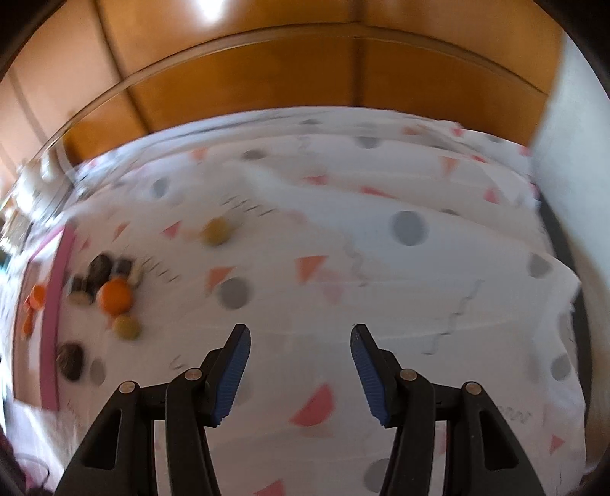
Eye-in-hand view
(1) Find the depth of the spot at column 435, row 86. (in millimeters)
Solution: 229 millimeters
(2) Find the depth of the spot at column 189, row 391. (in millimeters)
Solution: 64 millimeters
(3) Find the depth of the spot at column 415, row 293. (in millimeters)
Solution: 176 millimeters
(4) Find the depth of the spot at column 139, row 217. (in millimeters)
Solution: 256 millimeters
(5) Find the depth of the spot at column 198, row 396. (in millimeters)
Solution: 66 millimeters
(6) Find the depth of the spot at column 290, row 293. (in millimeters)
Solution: 190 millimeters
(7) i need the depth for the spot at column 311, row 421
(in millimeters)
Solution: 141 millimeters
